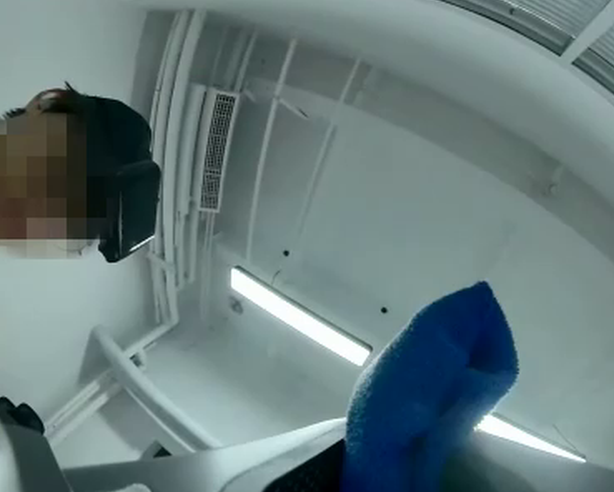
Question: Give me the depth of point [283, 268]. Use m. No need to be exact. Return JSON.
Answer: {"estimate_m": 2.2}

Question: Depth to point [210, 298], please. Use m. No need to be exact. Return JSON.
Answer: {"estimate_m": 2.5}

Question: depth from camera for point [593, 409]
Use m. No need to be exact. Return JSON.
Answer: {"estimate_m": 0.9}

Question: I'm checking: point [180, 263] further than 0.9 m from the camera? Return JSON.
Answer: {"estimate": true}

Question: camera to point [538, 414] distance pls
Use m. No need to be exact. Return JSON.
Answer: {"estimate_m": 1.2}

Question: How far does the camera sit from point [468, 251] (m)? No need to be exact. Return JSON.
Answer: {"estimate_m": 1.3}

